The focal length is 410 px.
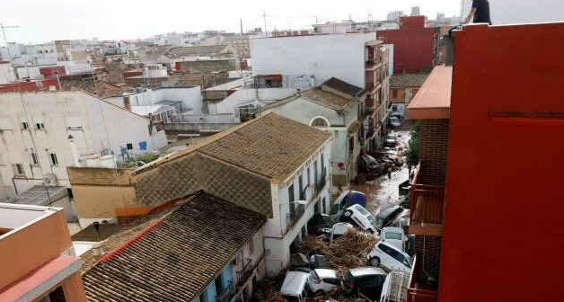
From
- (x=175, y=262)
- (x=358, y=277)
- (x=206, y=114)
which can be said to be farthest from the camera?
(x=206, y=114)

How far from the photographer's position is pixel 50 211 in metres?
9.57

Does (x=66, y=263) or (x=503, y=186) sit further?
(x=66, y=263)

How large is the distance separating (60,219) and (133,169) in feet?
34.8

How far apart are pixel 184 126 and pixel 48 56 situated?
198 ft

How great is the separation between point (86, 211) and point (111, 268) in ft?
27.0

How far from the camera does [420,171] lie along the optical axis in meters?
10.9

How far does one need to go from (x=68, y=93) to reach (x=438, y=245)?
24.0 metres

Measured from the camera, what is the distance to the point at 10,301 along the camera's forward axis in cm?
794

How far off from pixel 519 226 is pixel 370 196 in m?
23.6

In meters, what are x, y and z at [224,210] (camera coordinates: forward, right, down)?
(18.74, -2.58, 2.71)

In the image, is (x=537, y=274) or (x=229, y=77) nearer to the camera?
(x=537, y=274)

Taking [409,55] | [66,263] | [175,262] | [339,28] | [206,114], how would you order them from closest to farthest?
[66,263], [175,262], [206,114], [339,28], [409,55]

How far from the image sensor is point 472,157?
7.75 meters

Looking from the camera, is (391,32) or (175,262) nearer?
(175,262)

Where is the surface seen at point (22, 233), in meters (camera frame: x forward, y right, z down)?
(8.69, -5.43, 1.72)

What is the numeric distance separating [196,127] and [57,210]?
25532 mm

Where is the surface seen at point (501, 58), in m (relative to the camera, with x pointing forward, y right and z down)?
(7.03, 3.72, -1.56)

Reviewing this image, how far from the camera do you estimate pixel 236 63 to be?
210 ft

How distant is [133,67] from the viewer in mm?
73862

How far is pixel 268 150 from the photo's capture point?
2185cm

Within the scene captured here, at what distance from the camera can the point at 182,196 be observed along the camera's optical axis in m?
19.6

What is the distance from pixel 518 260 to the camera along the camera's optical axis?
26.2 ft
